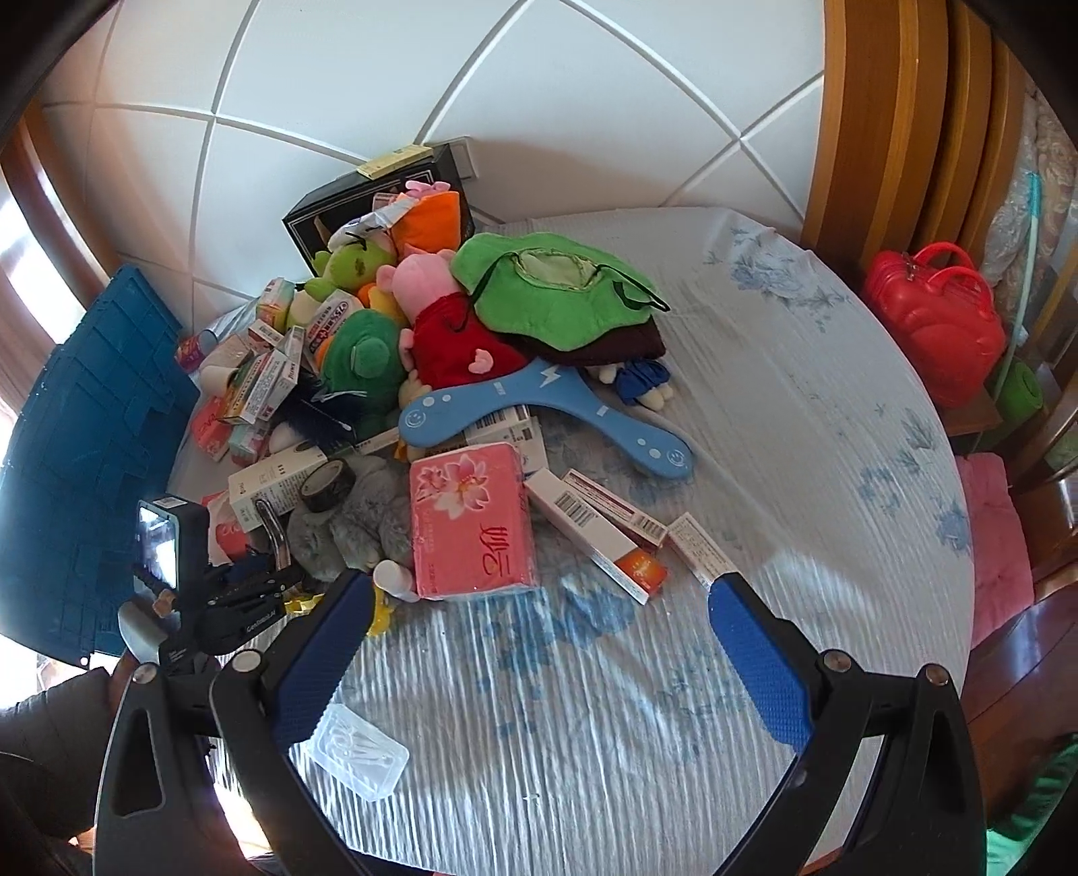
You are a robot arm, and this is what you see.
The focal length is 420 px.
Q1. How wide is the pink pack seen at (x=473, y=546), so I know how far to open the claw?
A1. Around 0.09 m.

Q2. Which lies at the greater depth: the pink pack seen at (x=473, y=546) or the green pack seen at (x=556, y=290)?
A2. The green pack.

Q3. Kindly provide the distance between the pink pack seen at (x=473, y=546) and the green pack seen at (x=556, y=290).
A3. Around 0.26 m.

